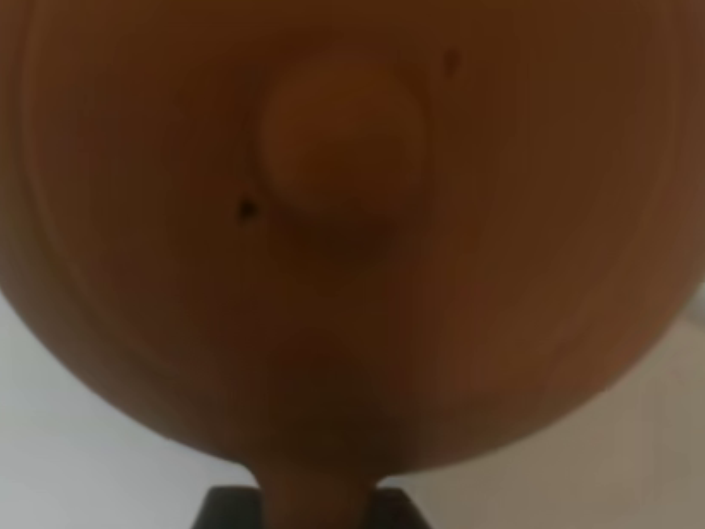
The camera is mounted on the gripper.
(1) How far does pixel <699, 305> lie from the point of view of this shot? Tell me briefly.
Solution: Depth: 0.23 meters.
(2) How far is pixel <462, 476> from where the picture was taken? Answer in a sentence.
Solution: It's about 0.26 meters away.
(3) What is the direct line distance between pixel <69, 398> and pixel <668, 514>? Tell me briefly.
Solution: Around 0.15 meters, point to point.
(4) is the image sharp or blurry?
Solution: Blurry and dim
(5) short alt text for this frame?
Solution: Close-up of a round object filling the view
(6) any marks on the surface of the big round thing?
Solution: Yes, it has a couple of small dark spots near a faint raised-looking circle.
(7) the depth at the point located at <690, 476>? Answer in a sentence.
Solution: I'd say 0.25 meters.
